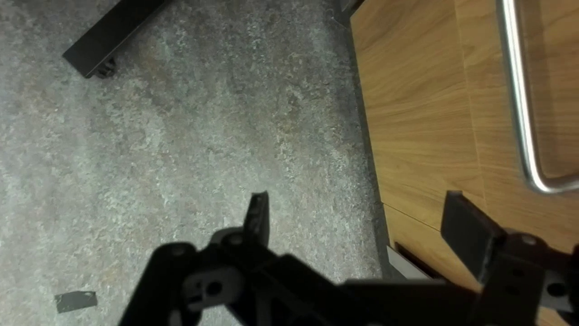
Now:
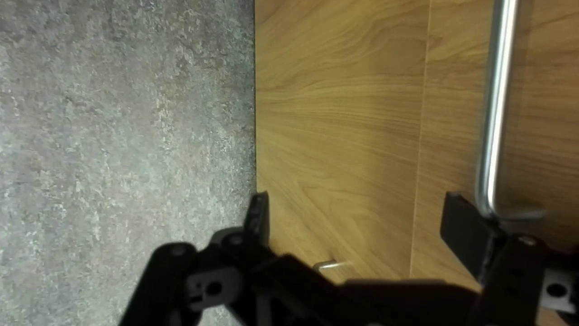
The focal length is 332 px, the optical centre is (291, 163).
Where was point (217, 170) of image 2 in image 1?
[337, 189]
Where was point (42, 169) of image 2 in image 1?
[197, 211]
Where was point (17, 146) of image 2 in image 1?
[177, 194]
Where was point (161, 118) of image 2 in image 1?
[282, 151]
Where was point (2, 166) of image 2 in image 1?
[169, 213]
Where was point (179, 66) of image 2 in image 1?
[290, 102]
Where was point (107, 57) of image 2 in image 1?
[234, 108]
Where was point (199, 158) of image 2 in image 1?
[319, 180]
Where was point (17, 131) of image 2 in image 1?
[176, 183]
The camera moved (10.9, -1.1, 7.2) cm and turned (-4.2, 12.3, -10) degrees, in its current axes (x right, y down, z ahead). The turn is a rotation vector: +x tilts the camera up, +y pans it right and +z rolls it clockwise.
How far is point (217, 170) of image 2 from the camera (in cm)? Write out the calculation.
In image 1: (337, 189)
Lens distortion: small
With the camera's turn undone = (337, 189) rotated by (4.2, -12.3, 10) degrees = (263, 166)
Parallax in x = 263 - 217 = 46 px
Pixels from centre = 263 - 291 = -28 px
Depth = (focal length * move right - pixels from centre * move ahead) / parallax = (332 * 10.9 - (-28) * 7.2) / 46 = (3618.8 - (-201.6)) / 46 = 3820.4 / 46 = 83.1 cm
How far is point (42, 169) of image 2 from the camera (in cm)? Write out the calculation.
In image 1: (197, 211)
Lens distortion: small
With the camera's turn undone = (197, 211) rotated by (4.2, -12.3, 10) degrees = (109, 165)
Parallax in x = 109 - 42 = 67 px
Pixels from centre = 109 - 291 = -182 px
Depth = (focal length * move right - pixels from centre * move ahead) / parallax = (332 * 10.9 - (-182) * 7.2) / 67 = (3618.8 - (-1310.4)) / 67 = 4929.2 / 67 = 73.6 cm
